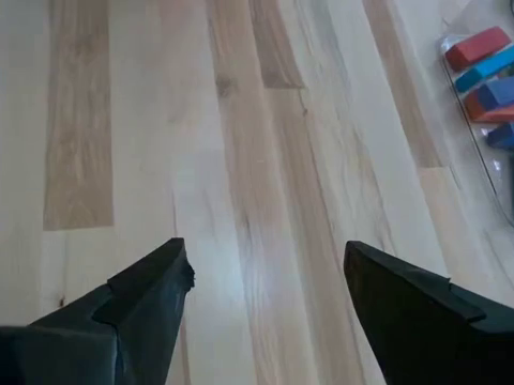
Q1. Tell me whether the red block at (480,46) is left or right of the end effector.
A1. Right.

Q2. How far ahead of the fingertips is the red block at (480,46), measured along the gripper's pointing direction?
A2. 29.8 cm.

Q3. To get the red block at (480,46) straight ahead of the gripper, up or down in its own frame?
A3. Up.

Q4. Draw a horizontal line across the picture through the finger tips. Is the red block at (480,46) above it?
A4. Yes.

